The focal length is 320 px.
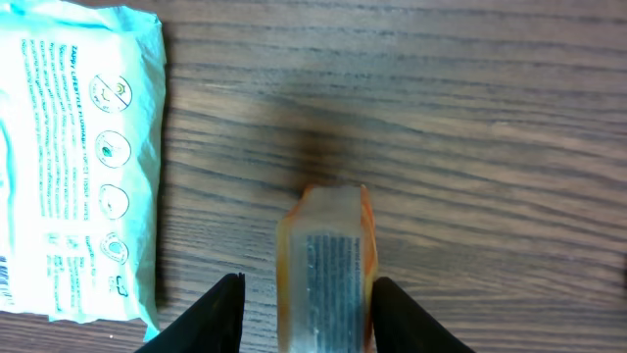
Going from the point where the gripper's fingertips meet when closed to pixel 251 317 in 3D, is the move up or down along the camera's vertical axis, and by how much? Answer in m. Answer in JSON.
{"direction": "down", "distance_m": 0.029}

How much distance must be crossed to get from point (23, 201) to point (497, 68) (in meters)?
0.184

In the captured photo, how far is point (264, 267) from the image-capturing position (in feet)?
0.456

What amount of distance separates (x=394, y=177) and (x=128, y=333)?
13.9 cm

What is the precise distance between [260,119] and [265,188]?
0.094ft

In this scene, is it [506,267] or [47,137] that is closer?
[47,137]

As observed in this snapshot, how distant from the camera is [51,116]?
4.21 inches

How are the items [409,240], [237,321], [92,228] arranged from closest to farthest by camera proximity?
1. [237,321]
2. [92,228]
3. [409,240]

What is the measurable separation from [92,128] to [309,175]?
0.079m

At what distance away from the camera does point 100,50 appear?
102mm

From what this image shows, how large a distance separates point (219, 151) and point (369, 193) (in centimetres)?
6.4

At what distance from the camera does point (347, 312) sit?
7.9 centimetres

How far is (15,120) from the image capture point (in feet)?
0.350

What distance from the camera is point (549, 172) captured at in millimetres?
132

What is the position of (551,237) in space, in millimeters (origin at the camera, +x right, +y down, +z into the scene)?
(104, 27, 136)

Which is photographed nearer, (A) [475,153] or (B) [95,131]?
(B) [95,131]

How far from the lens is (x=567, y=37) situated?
0.123 m

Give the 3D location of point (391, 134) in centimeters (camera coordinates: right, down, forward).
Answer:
(3.3, -1.6, 12.9)

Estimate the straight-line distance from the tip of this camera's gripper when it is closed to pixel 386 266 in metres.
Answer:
0.055

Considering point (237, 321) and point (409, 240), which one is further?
point (409, 240)

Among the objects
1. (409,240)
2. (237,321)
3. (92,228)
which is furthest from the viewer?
(409,240)

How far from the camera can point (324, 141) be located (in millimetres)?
130

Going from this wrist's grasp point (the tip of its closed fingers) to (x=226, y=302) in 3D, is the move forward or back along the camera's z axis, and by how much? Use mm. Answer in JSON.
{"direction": "back", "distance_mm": 18}

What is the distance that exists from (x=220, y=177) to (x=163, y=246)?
0.041 meters

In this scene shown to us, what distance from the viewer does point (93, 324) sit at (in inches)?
5.67

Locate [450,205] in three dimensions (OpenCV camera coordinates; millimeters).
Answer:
(59, 13, 134)

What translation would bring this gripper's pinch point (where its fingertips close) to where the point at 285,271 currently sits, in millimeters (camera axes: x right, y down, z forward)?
(-6, -10, -13)
